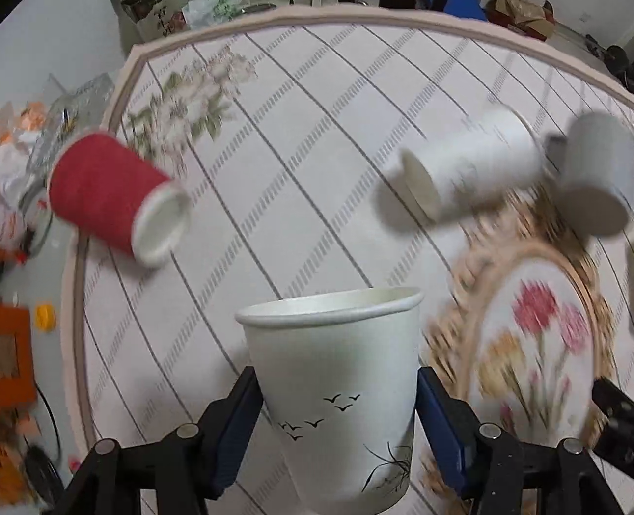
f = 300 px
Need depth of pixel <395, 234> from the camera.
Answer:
23.8 centimetres
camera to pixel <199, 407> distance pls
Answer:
21.9 centimetres
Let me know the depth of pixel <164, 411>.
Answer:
22.1 centimetres
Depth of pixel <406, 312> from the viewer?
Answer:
8.8 centimetres
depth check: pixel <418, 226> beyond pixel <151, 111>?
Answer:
No
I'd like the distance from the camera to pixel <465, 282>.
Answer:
22.4 centimetres
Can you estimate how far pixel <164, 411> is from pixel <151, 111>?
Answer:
33.5 centimetres
